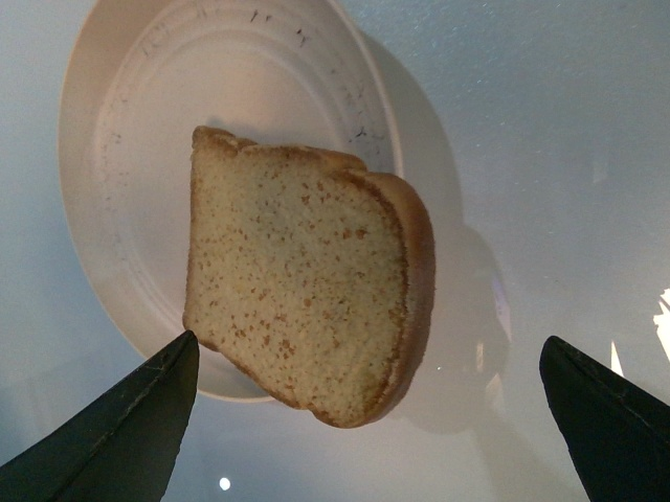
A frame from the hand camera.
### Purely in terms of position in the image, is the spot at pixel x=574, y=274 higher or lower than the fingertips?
Higher.

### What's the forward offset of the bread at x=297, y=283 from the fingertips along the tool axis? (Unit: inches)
2.7

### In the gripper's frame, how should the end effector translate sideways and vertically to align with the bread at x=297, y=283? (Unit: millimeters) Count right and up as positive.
[-24, -28]

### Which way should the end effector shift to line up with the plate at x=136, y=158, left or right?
left

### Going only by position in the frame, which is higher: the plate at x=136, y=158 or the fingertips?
The plate at x=136, y=158.

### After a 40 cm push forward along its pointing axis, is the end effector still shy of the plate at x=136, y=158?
No.

